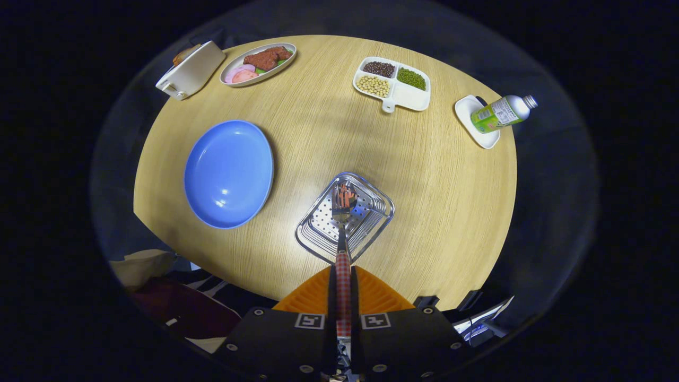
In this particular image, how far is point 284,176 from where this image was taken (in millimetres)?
263

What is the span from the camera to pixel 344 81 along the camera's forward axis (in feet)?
0.856

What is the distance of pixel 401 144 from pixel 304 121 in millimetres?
169

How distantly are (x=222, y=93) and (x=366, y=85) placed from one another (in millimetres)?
329

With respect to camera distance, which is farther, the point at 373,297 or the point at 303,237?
the point at 303,237

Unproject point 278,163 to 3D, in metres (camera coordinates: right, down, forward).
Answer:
(-0.106, -0.065, 0.262)

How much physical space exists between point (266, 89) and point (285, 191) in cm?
24.8

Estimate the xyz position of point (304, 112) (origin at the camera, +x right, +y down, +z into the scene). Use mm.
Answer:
(-68, -171, 261)

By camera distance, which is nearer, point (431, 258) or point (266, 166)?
point (266, 166)

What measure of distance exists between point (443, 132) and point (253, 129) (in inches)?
13.33

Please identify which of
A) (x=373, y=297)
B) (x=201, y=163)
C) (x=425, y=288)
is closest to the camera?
(x=373, y=297)

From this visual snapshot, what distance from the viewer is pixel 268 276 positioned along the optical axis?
261 mm

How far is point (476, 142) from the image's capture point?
0.878 feet

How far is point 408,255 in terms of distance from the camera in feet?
0.882

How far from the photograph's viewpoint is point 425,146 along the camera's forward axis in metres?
0.266

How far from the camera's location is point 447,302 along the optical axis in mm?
276

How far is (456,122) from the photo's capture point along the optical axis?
0.266 metres

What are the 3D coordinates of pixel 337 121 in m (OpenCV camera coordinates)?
(-0.010, -0.146, 0.263)

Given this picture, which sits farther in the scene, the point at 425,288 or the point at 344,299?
the point at 425,288

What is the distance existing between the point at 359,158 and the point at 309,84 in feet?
0.660

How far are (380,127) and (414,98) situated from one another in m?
0.102

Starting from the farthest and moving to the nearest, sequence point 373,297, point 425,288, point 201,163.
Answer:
point 425,288 > point 201,163 > point 373,297

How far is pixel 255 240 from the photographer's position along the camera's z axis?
26.0 centimetres
